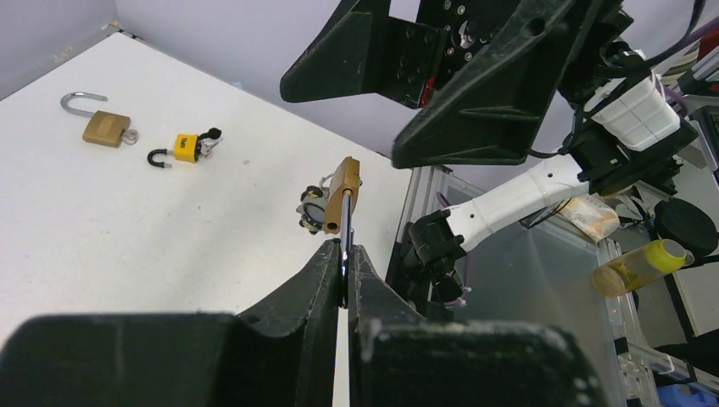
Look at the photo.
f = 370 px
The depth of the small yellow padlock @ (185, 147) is 632mm.
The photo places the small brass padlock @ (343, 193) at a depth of 164mm.
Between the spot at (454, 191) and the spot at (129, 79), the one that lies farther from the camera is the spot at (454, 191).
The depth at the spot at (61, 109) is 620mm.
